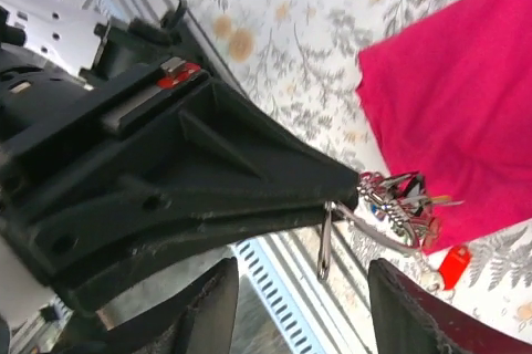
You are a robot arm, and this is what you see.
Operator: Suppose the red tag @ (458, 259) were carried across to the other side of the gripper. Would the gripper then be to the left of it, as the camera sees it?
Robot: No
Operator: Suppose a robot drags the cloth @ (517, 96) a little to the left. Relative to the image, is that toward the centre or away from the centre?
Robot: Toward the centre
